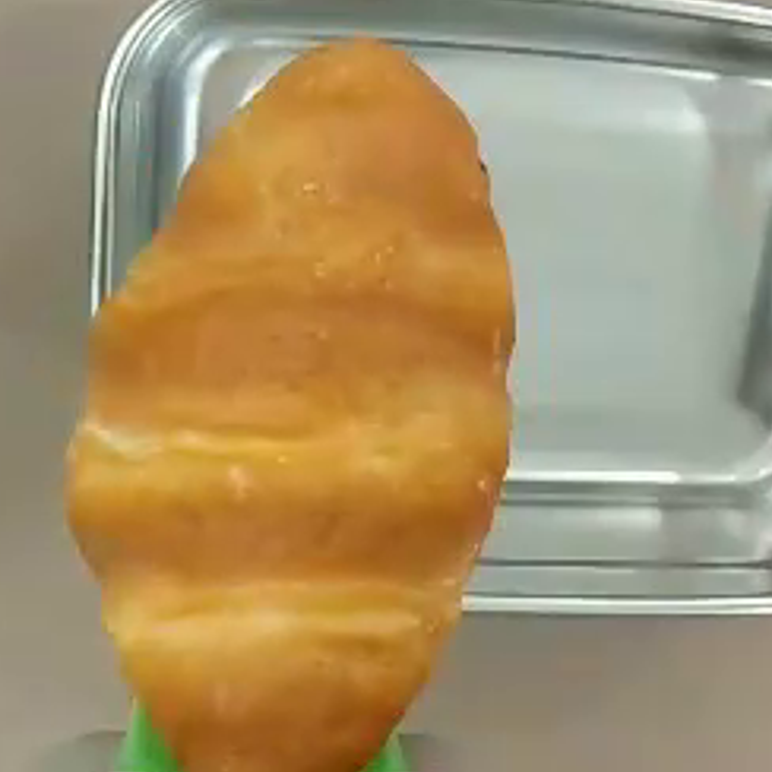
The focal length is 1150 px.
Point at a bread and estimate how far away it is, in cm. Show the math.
Position in the image: (298, 416)
Endpoints: (178, 762), (412, 62)
Apparent span = √((412 − 178)² + (762 − 62)²) = 738 px
True span ≈ 7.5 cm
Distance = focal length × true span / apparent span = 1150 × 7.5 / 738 = 11.7 cm
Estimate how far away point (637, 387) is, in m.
0.273
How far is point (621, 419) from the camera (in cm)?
27.4
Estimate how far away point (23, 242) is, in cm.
27.1
